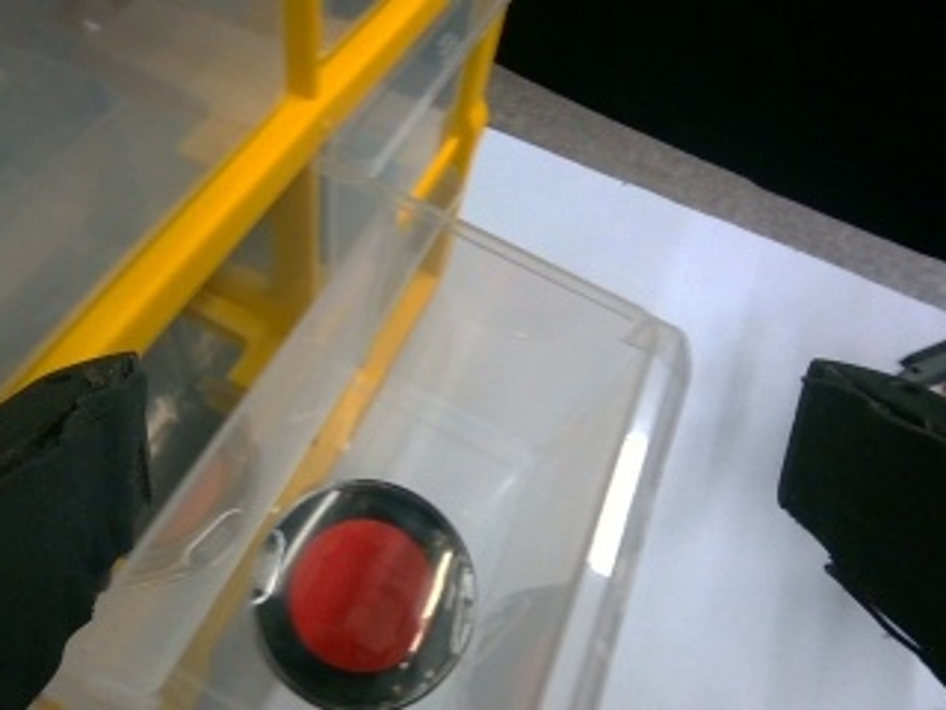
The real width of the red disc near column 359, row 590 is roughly 38 mm.
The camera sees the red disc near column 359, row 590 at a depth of 173 mm.
